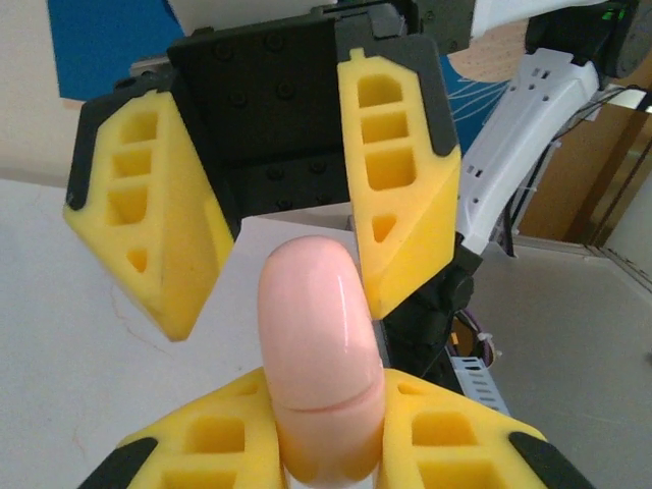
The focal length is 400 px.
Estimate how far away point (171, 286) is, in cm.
8.9
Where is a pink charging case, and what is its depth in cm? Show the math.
Location: (318, 347)
Edge pixels: (265, 372), (378, 349)
Size in the image = sqrt((378 - 265)^2 + (372 - 349)^2) = 115 px
Real size: about 1.9 cm
Depth = focal length * real size / size in the image = 400 * 1.9 / 115 = 6.6 cm
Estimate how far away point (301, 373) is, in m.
0.061
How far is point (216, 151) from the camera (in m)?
0.143
